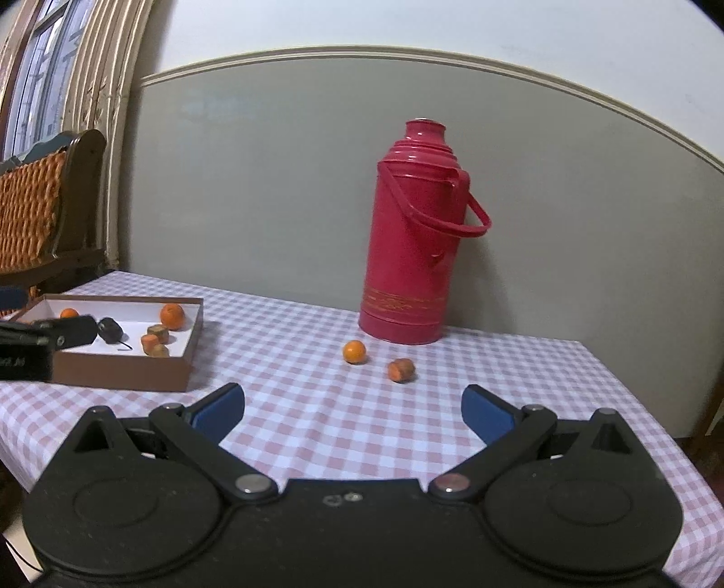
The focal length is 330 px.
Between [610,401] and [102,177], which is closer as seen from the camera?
[610,401]

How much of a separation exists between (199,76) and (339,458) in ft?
2.850

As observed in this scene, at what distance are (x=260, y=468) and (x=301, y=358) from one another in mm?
215

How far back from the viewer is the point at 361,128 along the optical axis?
1.984ft

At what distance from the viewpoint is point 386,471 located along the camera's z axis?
270 mm

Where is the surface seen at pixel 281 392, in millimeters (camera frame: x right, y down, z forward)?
(-84, 99, 374)

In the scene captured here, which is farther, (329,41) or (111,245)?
(111,245)

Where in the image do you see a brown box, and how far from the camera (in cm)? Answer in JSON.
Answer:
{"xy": [122, 373], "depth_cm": 30.7}

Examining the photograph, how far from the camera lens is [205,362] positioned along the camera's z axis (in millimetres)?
411

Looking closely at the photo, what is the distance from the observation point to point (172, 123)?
2.199ft

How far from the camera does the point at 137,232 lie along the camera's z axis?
0.769 m

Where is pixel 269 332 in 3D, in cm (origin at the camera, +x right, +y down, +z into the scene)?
(-13.8, 4.3, 53.2)

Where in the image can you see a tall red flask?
(414,231)

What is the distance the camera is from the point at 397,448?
0.991 ft

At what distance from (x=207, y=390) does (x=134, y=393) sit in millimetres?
91

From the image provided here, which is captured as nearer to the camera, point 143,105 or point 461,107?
point 461,107

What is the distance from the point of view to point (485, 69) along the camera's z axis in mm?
521

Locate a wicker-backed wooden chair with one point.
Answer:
[41, 213]

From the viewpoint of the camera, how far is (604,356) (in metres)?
0.621

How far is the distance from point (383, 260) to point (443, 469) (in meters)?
0.343
